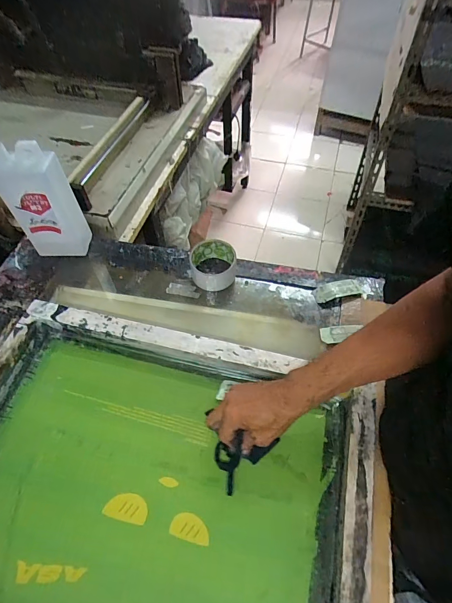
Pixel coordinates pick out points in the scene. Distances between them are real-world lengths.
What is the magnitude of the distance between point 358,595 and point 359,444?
0.154m

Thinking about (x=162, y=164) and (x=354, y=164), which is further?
(x=354, y=164)

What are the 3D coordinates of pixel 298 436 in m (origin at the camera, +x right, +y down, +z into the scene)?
(0.102, 0.190, 0.498)

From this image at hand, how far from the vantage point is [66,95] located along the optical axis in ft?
3.263

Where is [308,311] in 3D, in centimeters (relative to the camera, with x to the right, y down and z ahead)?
(14.4, 1.8, 61.9)

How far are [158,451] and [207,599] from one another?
17.4cm

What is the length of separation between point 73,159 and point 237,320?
59.1 centimetres

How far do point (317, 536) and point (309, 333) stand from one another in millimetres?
297

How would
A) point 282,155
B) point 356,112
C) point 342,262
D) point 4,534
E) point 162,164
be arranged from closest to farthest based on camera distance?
point 4,534 < point 162,164 < point 342,262 < point 356,112 < point 282,155

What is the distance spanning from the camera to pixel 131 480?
0.467m

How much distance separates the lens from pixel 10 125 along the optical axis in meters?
0.922

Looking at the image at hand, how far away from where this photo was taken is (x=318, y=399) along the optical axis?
429 millimetres

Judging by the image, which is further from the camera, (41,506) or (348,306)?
(348,306)

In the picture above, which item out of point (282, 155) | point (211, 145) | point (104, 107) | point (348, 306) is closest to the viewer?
point (348, 306)

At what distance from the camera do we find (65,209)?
596mm

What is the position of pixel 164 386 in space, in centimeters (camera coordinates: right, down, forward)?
(-9.3, 13.0, 53.9)

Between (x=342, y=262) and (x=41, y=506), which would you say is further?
(x=342, y=262)

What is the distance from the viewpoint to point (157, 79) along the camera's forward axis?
89.2 cm

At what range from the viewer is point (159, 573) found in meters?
0.415

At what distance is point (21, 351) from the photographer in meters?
0.534

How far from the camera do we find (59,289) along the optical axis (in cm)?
67.5

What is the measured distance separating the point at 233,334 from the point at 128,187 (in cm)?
44.4

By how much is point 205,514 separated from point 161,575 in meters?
0.079
